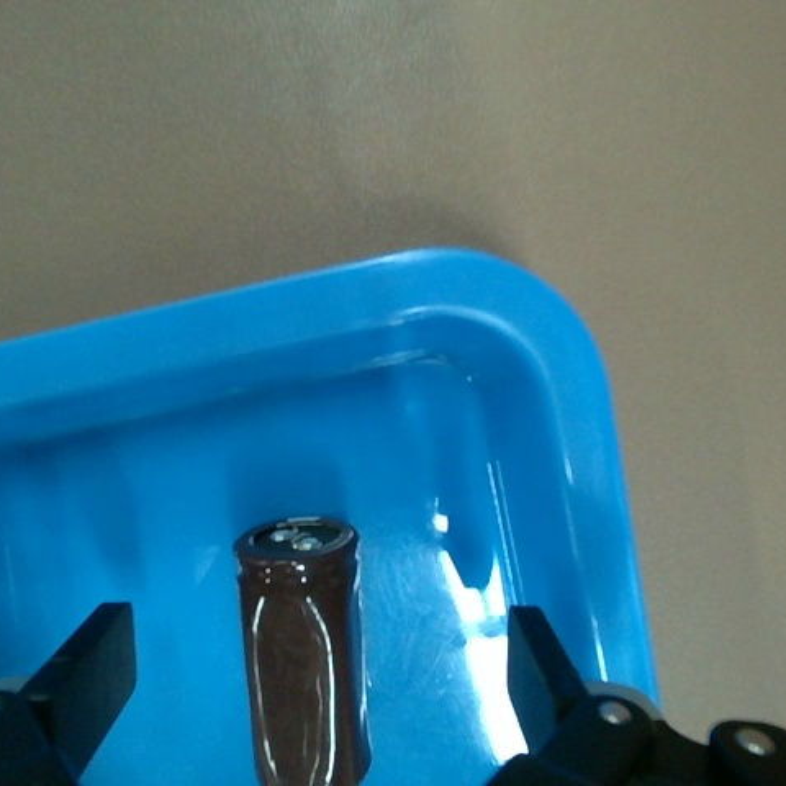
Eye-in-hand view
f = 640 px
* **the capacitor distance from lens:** 14 centimetres
